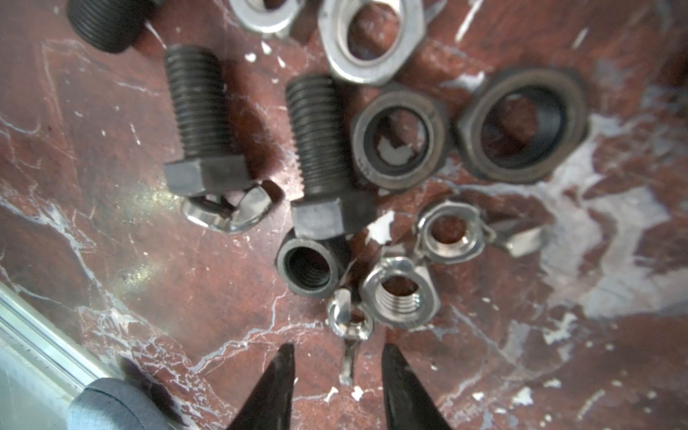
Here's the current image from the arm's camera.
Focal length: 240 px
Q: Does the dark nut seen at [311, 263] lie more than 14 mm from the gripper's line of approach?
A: Yes
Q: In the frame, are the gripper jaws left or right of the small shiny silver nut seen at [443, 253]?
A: Left
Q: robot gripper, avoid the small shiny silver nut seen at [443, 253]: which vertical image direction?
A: Down
